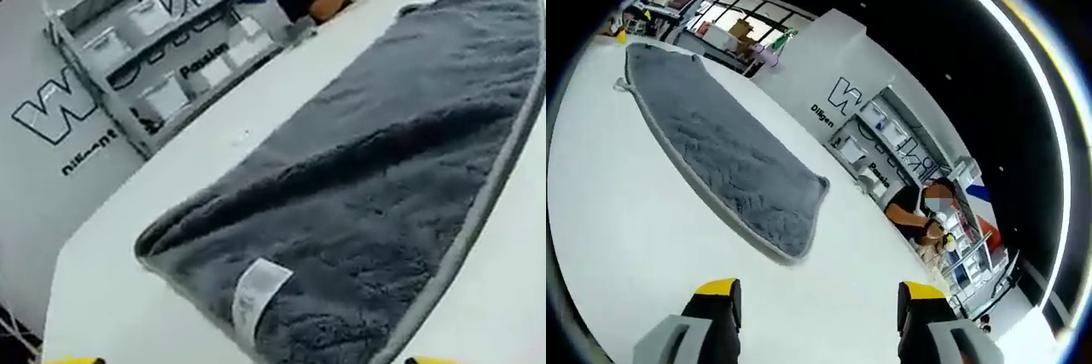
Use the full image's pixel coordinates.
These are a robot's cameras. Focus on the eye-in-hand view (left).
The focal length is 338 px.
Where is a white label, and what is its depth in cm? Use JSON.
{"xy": [259, 296], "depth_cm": 19.6}
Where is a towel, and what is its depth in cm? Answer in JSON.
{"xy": [380, 181], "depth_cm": 23.1}
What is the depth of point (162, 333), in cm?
27.4
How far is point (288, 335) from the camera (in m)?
0.168
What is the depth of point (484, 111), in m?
0.201
